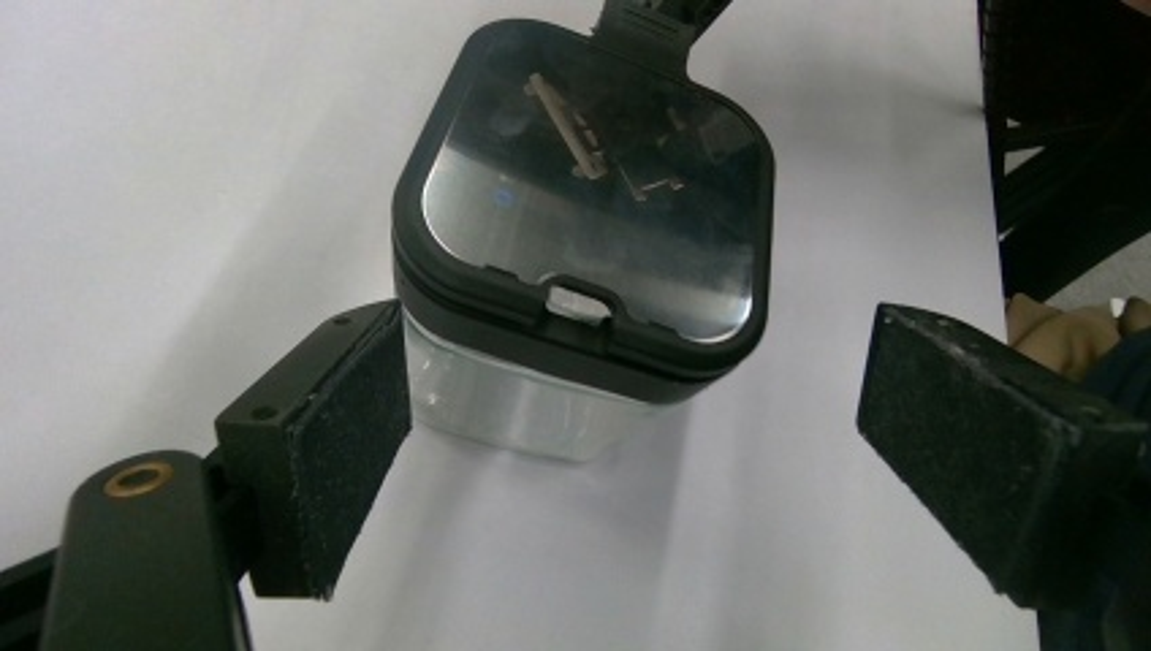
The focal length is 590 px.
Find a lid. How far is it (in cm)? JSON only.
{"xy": [585, 188], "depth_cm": 11.7}
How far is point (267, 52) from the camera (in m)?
0.213
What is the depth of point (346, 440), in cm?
7.9
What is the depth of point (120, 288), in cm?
16.7
